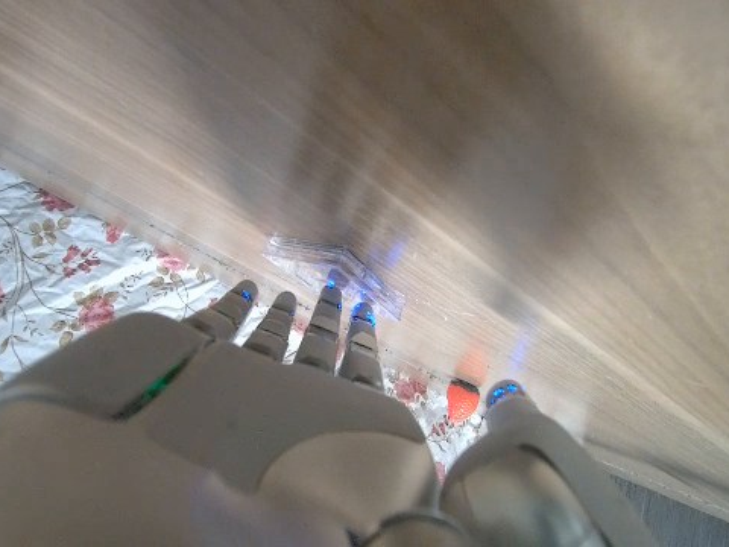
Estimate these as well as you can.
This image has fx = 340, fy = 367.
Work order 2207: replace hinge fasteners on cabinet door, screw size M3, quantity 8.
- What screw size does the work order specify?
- M3
- I need to know which is nearer the camera, the point at (334,262) or the spot at pixel (155,266).
- The point at (334,262)
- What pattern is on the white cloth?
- Pink and red flowers with brownish leaves and stems
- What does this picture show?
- A grey robotic hand with small blue lights on its fingertips reaches toward a clear plastic object near a wooden surface, with a small red strawberry-like item and a flowered cloth nearby.
- please estimate depth for the spot at pixel (634,284)
- 10.6 centimetres
- Guess how far the spot at pixel (448,227) is from the lens.
- 11.9 centimetres
